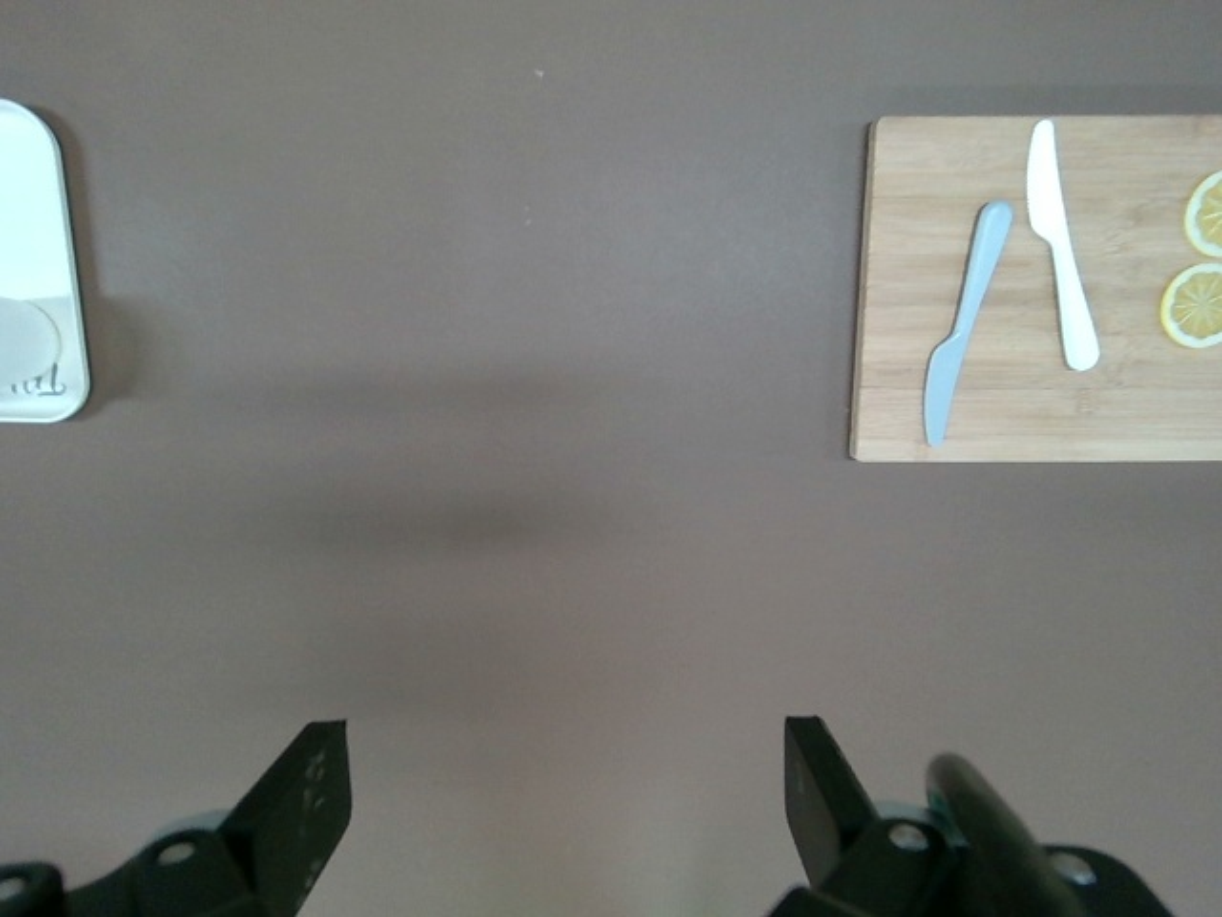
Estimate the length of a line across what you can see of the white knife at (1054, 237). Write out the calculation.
Real span ≈ 17.0 cm
Opposite edges: (1032, 131), (1082, 369)
Span in the image = sqrt((1082 - 1032)^2 + (369 - 131)^2) = 243 px
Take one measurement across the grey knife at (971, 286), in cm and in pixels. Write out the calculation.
Real span ≈ 16.7 cm
Opposite edges: (926, 433), (998, 201)
Span in the image = sqrt((998 - 926)^2 + (433 - 201)^2) = 243 px
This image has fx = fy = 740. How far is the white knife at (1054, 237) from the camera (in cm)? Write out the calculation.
Distance from the camera = focal length * real span / span in the image = 740 * 17.0 / 243 = 51.8 cm
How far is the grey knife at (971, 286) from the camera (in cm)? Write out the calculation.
Distance from the camera = focal length * real span / span in the image = 740 * 16.7 / 243 = 50.9 cm
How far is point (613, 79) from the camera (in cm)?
50.4
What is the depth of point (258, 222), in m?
0.52
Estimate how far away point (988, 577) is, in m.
0.57
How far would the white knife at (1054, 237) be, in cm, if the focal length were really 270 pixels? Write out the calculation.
Distance from the camera = focal length * real span / span in the image = 270 * 17.0 / 243 = 18.9 cm
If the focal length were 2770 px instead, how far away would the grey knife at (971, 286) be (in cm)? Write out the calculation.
Distance from the camera = focal length * real span / span in the image = 2770 * 16.7 / 243 = 190.4 cm
